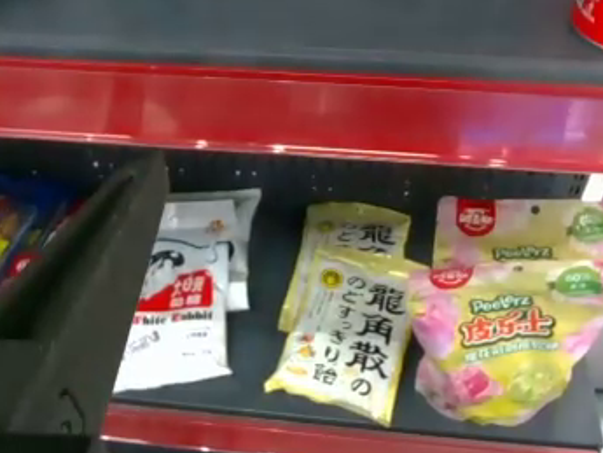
| the spot at 201,361 camera depth | 62.4 cm |
| camera range to the spot at 289,77 | 26.1 cm |
| sensor-to-spot at 458,160 distance | 26.4 cm |
| camera depth of the spot at 502,139 | 25.8 cm |
| measured depth of the spot at 371,390 | 58.6 cm |
